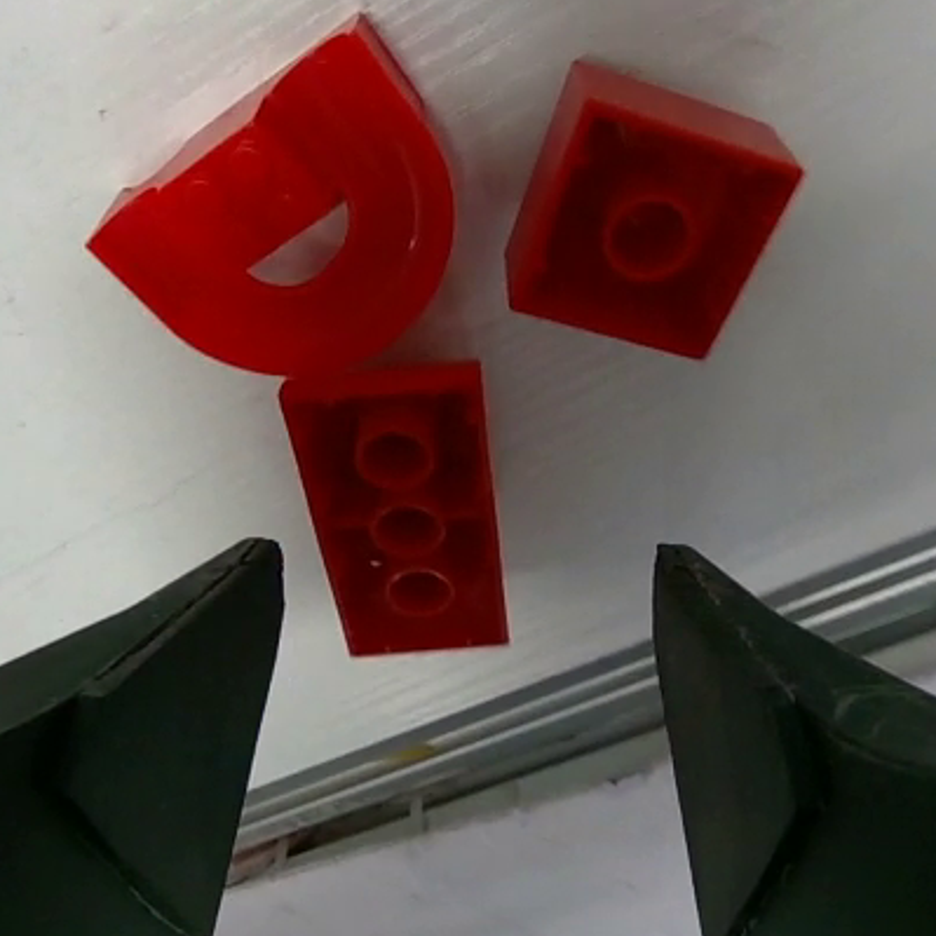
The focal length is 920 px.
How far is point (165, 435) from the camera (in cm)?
17.4
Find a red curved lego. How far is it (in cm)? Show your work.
Position in the image: (334, 132)
Edge pixels: (172, 330), (433, 134)
Size in the image = sqrt((433 - 172)^2 + (330 - 134)^2) = 326 px
Actual size ≈ 4.8 cm
Depth = focal length * actual size / size in the image = 920 * 4.8 / 326 = 13.5 cm
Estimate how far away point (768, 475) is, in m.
0.186
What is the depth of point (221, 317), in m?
0.139
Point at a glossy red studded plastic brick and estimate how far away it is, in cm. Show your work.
Position in the image: (658, 198)
Edge pixels: (610, 335), (693, 100)
Size in the image = sqrt((693 - 610)^2 + (335 - 100)^2) = 249 px
Actual size ≈ 3.5 cm
Depth = focal length * actual size / size in the image = 920 * 3.5 / 249 = 12.9 cm
